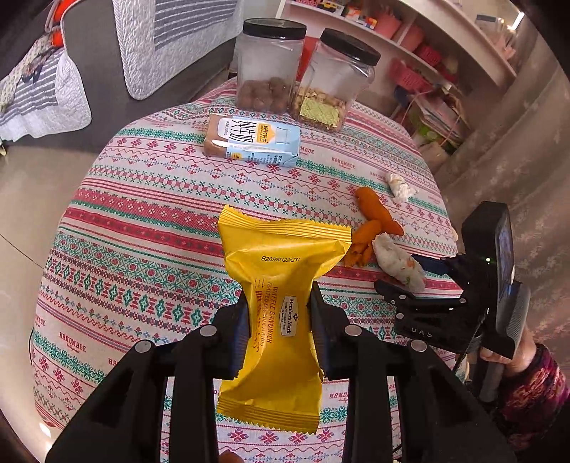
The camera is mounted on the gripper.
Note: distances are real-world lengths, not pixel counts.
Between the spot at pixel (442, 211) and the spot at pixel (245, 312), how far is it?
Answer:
My estimate is 429 millimetres.
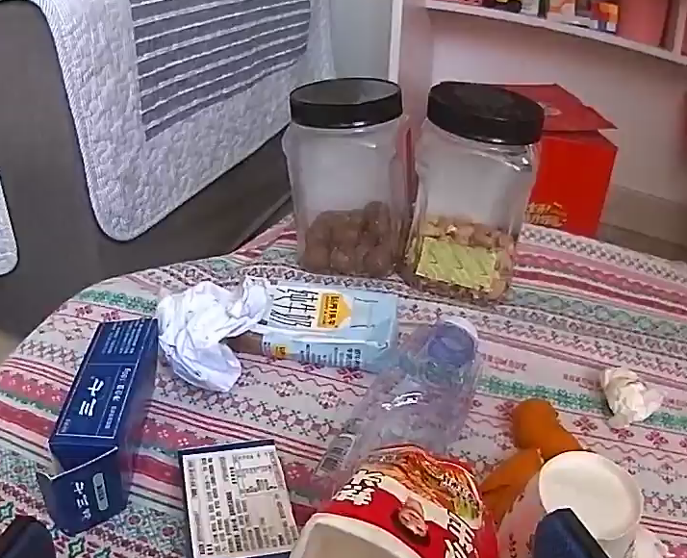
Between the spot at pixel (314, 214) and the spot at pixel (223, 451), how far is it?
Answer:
My estimate is 239 millimetres.
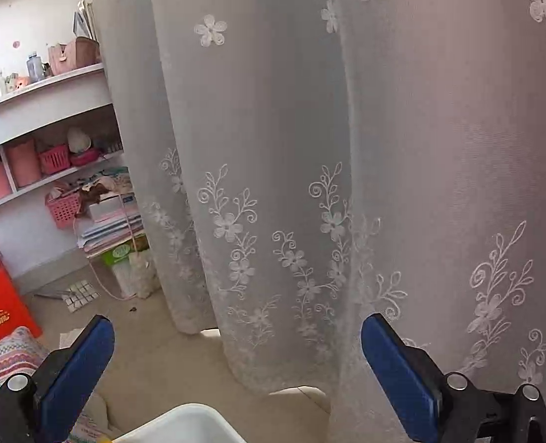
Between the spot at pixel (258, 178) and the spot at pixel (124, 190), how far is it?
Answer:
My estimate is 636 millimetres.
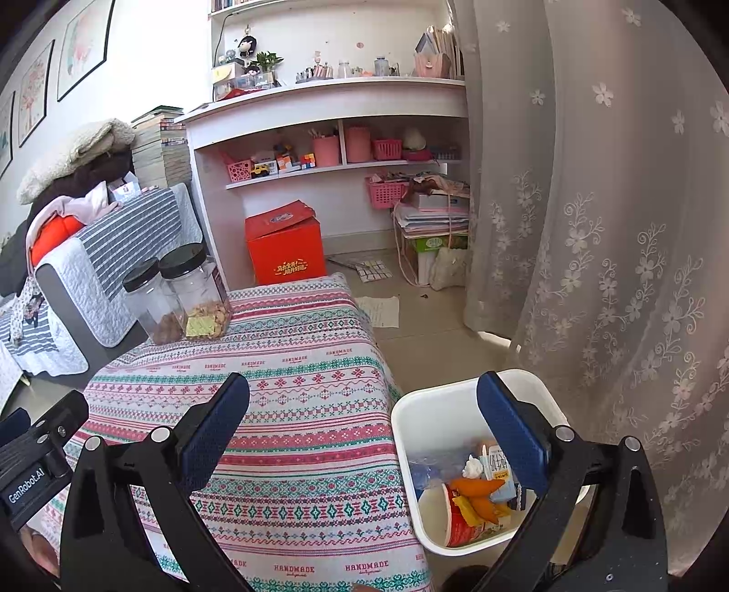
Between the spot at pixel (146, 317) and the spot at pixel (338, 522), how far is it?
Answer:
My estimate is 484 millimetres.
